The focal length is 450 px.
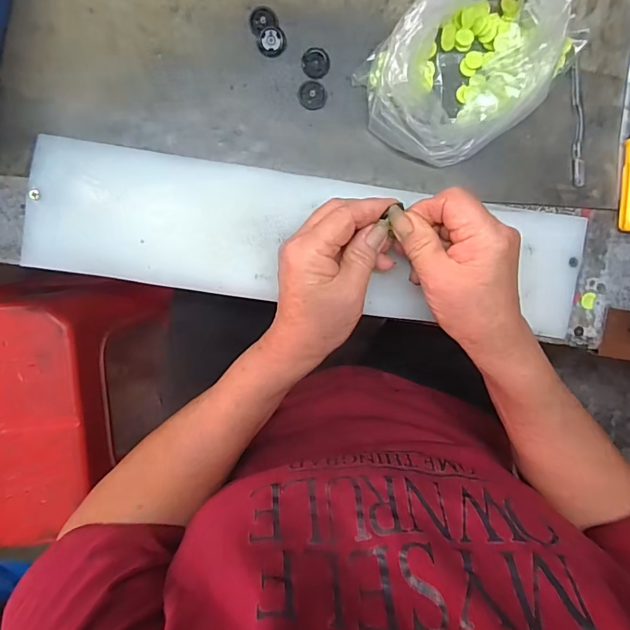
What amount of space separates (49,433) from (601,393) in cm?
105.6

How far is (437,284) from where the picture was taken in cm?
27.2

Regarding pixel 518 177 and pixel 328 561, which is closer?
pixel 328 561

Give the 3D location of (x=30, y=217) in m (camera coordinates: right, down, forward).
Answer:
(-0.200, -0.068, 0.318)

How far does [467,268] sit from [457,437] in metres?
0.159

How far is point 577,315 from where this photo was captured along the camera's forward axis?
0.353 m

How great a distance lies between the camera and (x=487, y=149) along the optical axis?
13.16 inches

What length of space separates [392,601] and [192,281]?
0.765 ft

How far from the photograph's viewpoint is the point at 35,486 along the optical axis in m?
0.506

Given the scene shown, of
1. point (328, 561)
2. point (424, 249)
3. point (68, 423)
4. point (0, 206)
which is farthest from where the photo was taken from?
point (68, 423)

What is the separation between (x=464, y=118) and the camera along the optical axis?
33.0cm

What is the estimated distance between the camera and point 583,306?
13.87 inches

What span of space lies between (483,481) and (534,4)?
317 mm

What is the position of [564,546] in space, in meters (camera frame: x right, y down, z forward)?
(0.139, 0.129, 0.252)

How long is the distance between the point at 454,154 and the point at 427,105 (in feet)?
0.129

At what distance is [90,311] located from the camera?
0.569 meters

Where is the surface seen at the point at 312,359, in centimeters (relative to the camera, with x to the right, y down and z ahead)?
(-0.2, 2.8, 28.7)

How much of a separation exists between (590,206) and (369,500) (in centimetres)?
27.3

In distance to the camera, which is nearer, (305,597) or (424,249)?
(305,597)

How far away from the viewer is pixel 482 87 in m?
0.331

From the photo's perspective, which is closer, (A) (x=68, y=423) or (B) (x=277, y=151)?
(B) (x=277, y=151)

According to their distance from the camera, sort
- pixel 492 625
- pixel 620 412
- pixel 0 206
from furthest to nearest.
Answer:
pixel 620 412
pixel 0 206
pixel 492 625

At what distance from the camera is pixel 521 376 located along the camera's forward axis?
28.3cm
